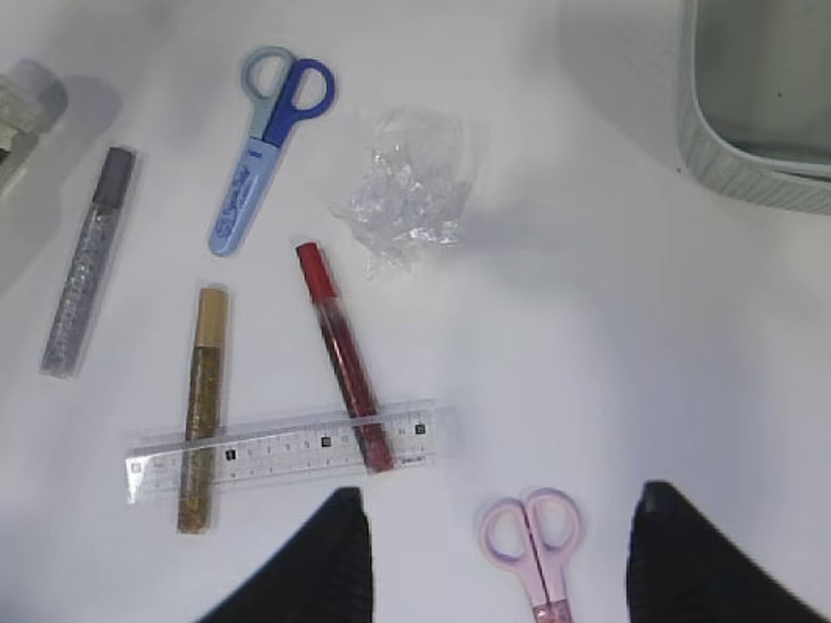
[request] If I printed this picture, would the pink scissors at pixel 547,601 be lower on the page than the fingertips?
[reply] yes
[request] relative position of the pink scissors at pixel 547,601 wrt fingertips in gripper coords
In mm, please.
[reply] 30 mm to the right, 208 mm down, 202 mm forward
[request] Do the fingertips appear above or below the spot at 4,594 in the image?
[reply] above
